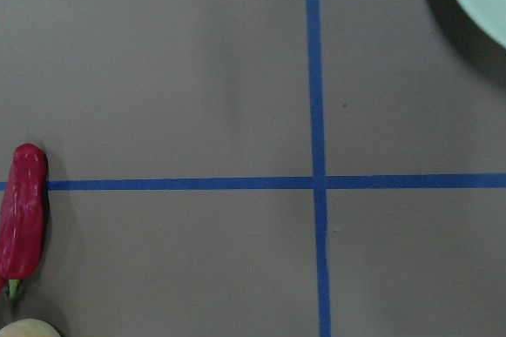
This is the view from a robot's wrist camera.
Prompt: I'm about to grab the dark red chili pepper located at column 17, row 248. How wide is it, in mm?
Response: 40 mm.

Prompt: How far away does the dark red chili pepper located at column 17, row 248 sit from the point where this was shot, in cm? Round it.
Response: 39 cm.

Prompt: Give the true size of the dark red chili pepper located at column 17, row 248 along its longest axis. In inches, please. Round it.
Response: 5 in.

